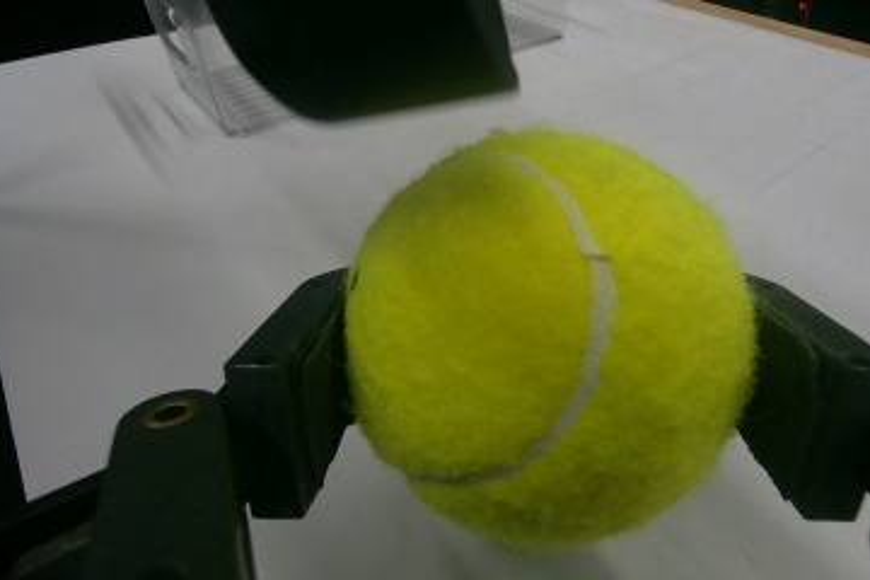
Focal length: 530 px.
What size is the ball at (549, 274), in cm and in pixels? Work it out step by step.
True size ≈ 5.2 cm
Opposite edges: (549, 129), (549, 544)
Size in the image = 544 − 129 = 415 px
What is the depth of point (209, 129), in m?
0.272
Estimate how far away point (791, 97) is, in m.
0.314
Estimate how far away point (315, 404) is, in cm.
6.6
